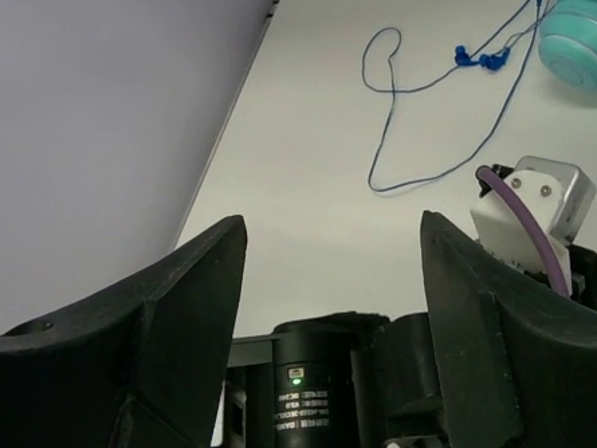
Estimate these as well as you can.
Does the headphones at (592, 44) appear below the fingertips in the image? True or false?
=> False.
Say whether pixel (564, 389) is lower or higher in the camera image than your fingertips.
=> Lower.
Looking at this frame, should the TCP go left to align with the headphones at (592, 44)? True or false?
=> False.
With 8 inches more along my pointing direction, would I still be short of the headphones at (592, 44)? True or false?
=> True.
